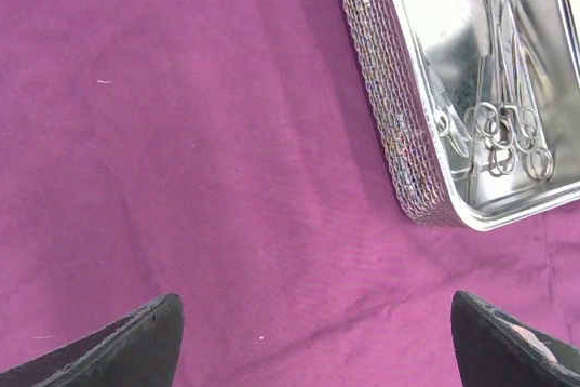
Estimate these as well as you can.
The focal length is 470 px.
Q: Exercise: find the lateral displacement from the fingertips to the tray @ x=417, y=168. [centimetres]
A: 6.6 cm right
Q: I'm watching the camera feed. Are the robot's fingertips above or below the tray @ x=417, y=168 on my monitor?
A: Below
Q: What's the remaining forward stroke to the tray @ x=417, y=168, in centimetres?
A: Approximately 15.2 cm
